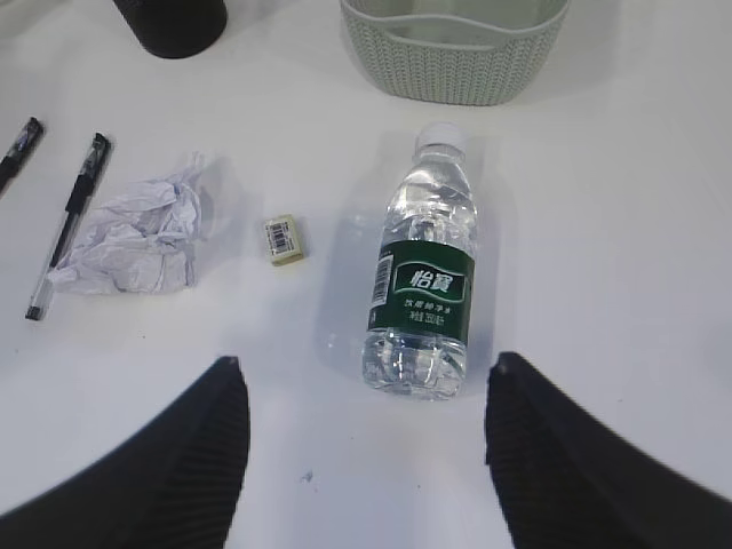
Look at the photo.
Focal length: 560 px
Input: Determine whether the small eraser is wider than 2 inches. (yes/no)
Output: no
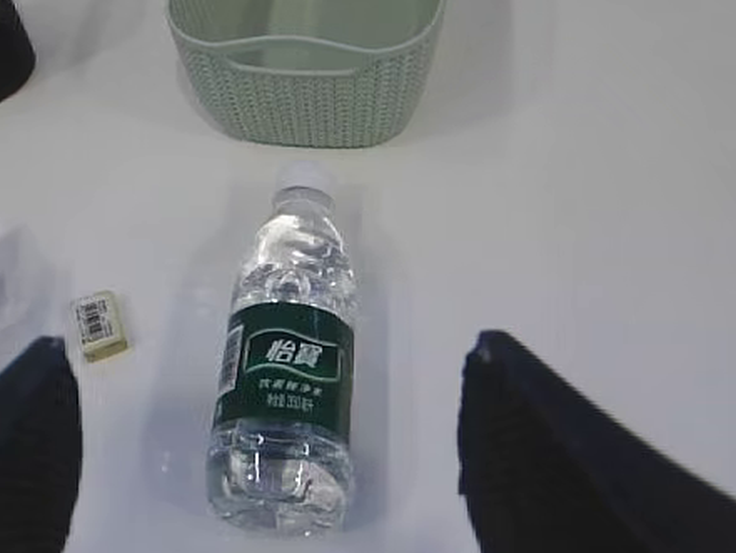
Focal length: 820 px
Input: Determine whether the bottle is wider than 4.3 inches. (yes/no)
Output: no
